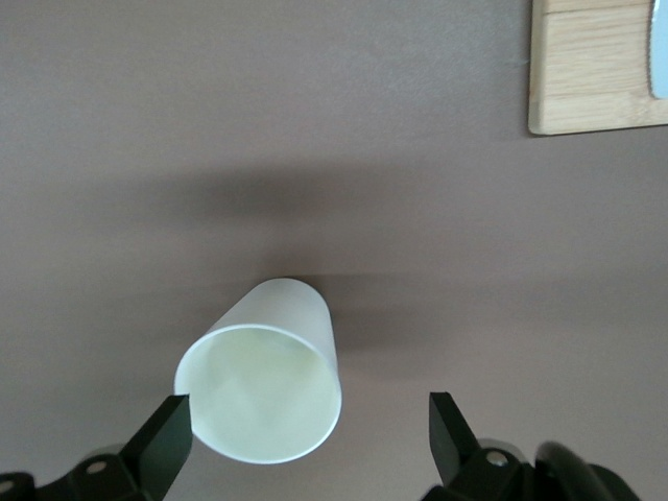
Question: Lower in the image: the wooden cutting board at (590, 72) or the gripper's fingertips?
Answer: the gripper's fingertips

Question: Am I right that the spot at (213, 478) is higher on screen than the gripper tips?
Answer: no

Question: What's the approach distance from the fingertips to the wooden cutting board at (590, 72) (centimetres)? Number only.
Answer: 5.0

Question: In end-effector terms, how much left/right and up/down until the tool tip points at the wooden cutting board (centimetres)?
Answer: right by 13.7; up by 14.4

